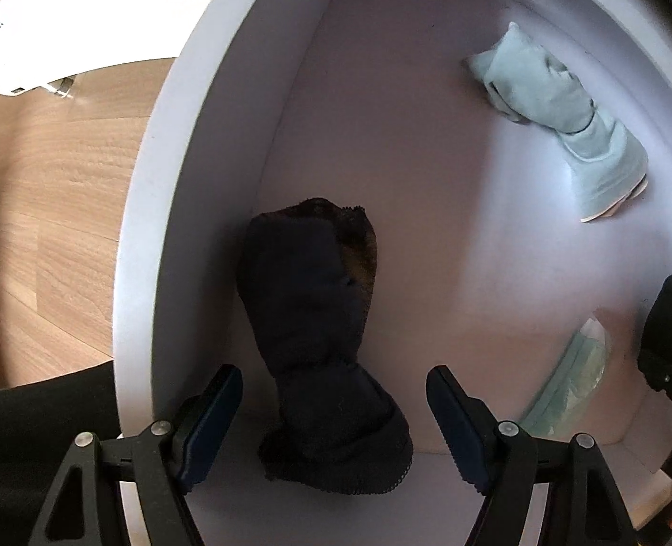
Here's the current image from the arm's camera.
the spot at x=208, y=522 z distance from camera ... 81 millimetres
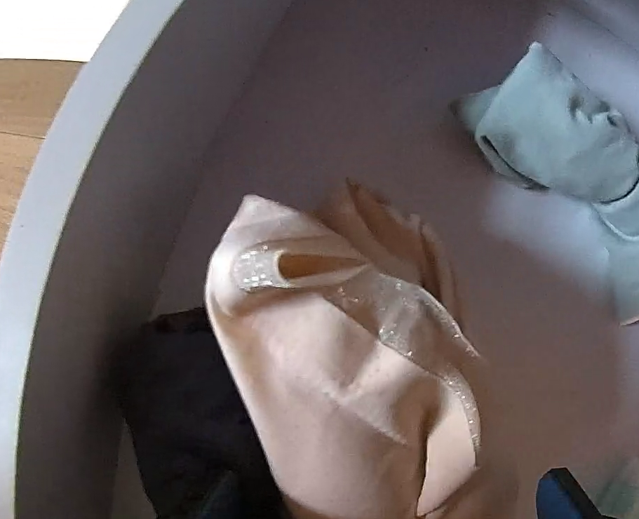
the spot at x=526, y=491 z distance from camera ... 157 millimetres
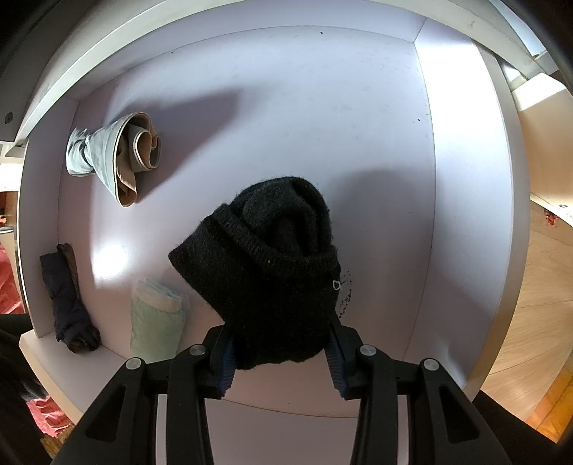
the spot at x=332, y=194 z distance from camera ... 115 millimetres
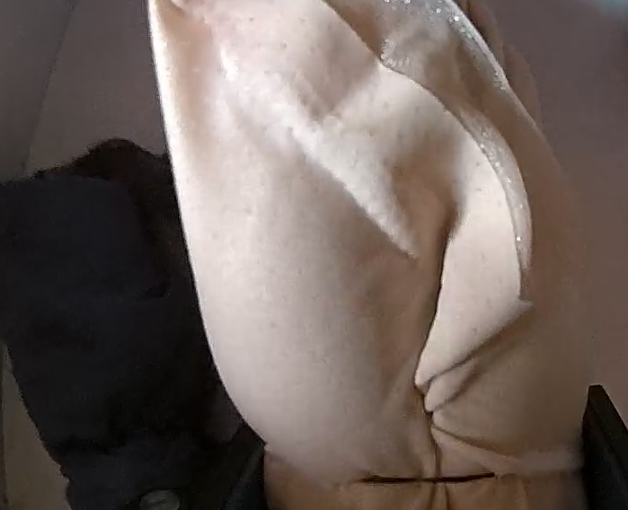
the spot at x=463, y=337 z distance from camera ... 76 millimetres
